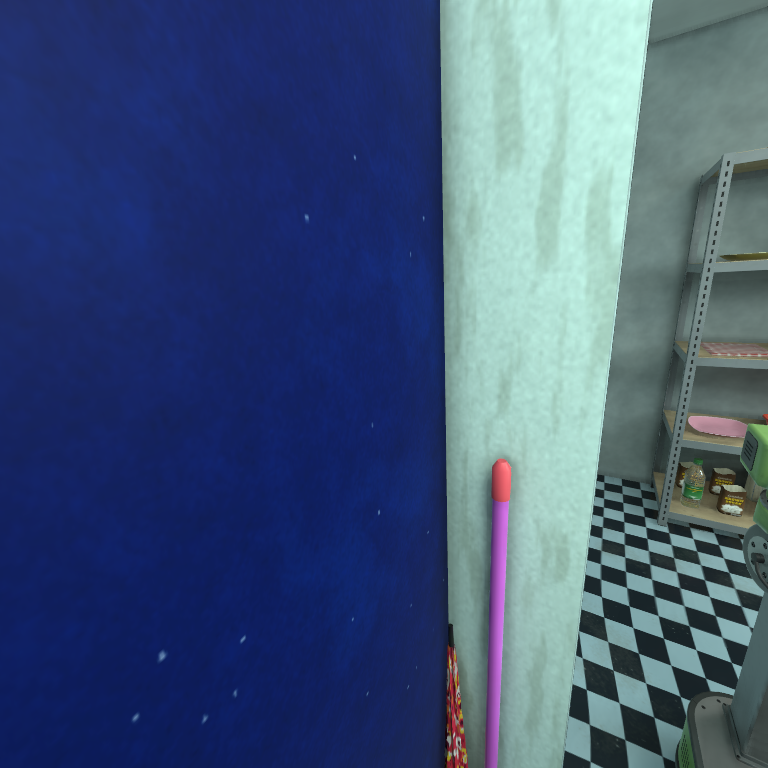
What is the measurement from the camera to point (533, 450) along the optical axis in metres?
0.462

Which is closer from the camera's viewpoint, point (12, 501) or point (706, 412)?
point (12, 501)

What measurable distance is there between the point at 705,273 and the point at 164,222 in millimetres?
2139

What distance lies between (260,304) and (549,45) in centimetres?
38.8

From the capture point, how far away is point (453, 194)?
428 millimetres

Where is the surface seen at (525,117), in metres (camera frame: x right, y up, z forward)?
(0.147, 0.277, 0.372)

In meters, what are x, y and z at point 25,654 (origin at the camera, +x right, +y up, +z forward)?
(-0.140, -0.106, 0.139)

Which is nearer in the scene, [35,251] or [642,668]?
[35,251]

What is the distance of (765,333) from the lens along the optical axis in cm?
187.0

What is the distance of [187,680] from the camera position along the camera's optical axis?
20.1cm

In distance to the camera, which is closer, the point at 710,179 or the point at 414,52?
the point at 414,52

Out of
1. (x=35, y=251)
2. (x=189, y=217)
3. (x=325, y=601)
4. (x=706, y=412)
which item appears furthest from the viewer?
(x=706, y=412)

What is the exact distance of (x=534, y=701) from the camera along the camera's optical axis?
22.50 inches

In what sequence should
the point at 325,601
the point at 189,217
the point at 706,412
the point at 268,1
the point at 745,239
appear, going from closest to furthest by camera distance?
the point at 189,217 < the point at 268,1 < the point at 325,601 < the point at 745,239 < the point at 706,412

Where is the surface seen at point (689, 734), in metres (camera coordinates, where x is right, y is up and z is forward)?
(0.771, -0.885, 0.902)

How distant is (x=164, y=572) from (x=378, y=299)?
25.5 centimetres

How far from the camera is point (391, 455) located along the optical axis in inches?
15.12

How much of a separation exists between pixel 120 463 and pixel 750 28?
9.342ft

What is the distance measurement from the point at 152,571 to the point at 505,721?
73.1cm

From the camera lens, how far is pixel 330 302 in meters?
0.275

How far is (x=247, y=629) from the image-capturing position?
0.235m

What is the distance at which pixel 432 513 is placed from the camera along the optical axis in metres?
0.505

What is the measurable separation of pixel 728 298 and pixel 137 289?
8.695 ft
